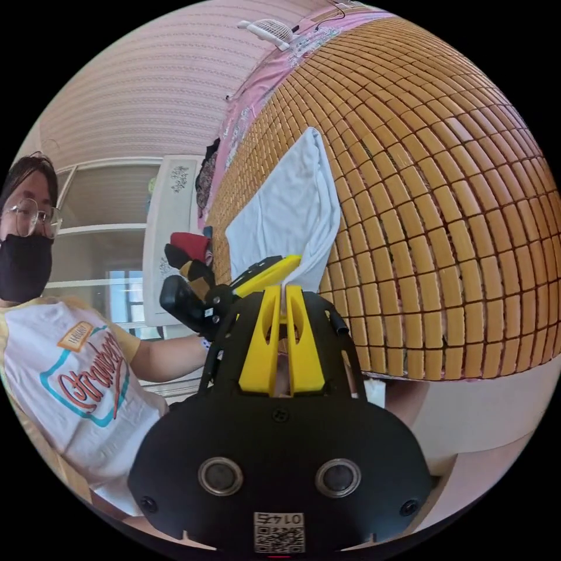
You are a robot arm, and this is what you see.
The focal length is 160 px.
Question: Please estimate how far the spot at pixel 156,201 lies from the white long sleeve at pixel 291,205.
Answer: 1.567 meters

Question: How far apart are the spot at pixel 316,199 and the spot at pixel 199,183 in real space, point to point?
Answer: 1.245 meters

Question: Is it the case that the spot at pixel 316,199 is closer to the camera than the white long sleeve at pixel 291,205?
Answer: yes

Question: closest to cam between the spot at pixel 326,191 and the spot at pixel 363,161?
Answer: the spot at pixel 363,161

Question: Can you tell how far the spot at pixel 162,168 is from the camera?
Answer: 1.153 meters

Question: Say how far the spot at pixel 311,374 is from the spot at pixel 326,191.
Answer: 0.227 meters

